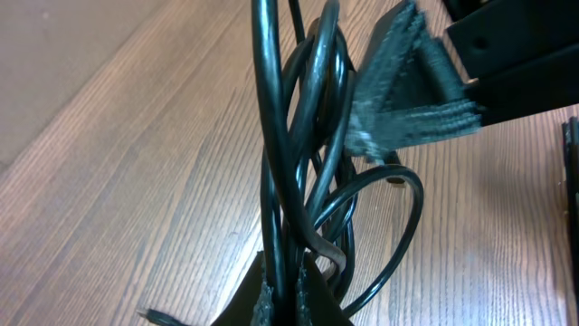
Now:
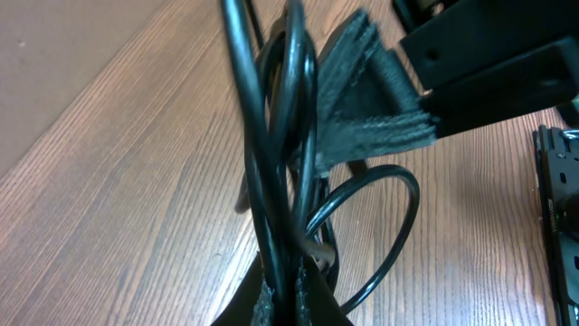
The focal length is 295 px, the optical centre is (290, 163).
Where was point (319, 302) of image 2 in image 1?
on the gripper
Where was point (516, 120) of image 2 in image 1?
[544, 111]
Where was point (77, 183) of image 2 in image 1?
[96, 157]
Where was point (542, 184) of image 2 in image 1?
[570, 177]
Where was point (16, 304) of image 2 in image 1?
[39, 271]
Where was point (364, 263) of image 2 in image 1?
[381, 247]
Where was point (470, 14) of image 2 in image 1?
moved
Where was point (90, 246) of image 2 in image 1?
[108, 219]
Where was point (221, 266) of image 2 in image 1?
[237, 245]
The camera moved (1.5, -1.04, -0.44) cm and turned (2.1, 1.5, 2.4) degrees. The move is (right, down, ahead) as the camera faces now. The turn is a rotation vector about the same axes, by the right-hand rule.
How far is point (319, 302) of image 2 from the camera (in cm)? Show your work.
Same point in image 1: it moves with the camera, so can't triangulate
Depth ≈ 6.2 cm
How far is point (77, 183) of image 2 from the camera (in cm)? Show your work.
Same point in image 1: (96, 157)
Lens distortion: small
Without the rotation = (96, 157) rotated by (-2.1, -1.5, -2.4) degrees = (85, 176)
Parallax in x = 85 − 77 = 8 px, too small to triangulate
Depth ≈ 42.5 cm
